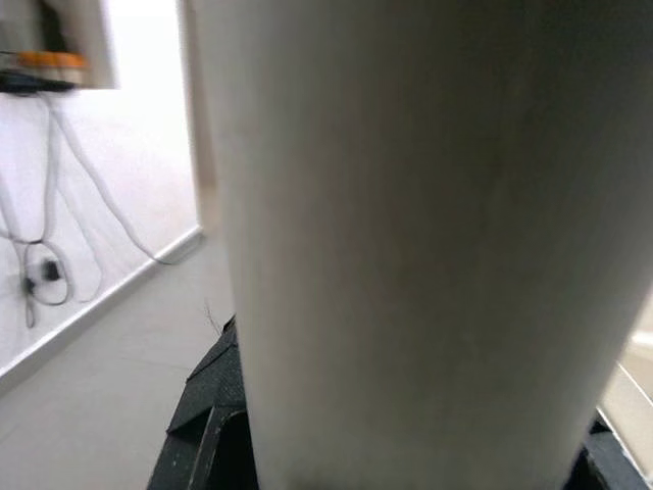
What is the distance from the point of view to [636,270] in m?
0.052

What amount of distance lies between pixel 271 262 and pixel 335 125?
2.0 centimetres

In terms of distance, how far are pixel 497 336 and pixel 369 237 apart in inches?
0.80

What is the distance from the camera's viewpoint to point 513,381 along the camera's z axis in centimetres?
5.3

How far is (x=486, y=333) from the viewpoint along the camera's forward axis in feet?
0.167

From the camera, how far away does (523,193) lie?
1.79 inches

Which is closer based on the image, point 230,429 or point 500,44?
point 500,44

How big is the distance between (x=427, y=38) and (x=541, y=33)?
0.012 metres

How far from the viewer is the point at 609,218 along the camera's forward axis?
4.7 centimetres

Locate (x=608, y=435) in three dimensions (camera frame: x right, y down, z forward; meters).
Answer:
(0.043, 0.030, 0.063)

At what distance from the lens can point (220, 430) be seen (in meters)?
0.062

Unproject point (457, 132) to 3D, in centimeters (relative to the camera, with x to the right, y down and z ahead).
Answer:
(1.4, -1.2, 4.5)

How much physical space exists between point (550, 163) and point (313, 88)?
0.027m

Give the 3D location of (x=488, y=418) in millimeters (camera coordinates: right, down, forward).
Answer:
(22, 24, 56)

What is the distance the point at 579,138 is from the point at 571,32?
11 mm

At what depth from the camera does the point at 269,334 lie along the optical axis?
0.059 meters

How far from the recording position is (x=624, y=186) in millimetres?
47

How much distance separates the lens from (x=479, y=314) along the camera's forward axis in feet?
0.164
